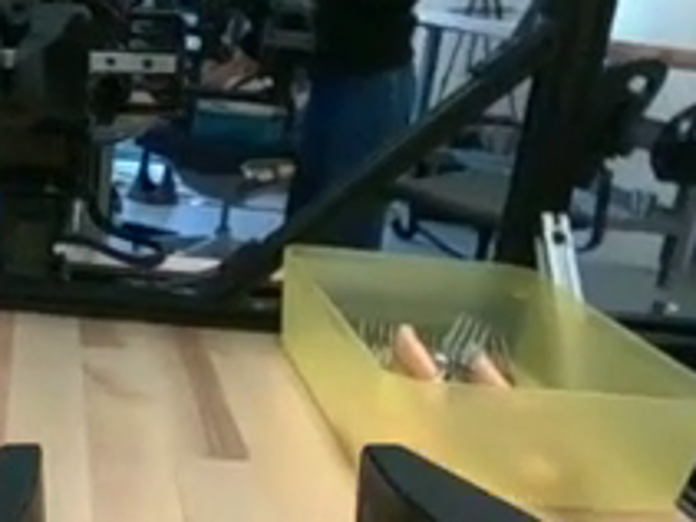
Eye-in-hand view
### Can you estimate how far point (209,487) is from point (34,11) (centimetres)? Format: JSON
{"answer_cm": 26.5}

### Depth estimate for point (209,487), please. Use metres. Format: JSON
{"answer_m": 0.527}

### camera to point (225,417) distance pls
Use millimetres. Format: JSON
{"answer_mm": 613}

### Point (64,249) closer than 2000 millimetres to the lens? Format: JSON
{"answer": true}

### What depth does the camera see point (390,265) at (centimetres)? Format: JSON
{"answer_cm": 77.3}

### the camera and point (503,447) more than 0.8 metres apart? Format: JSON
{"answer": false}

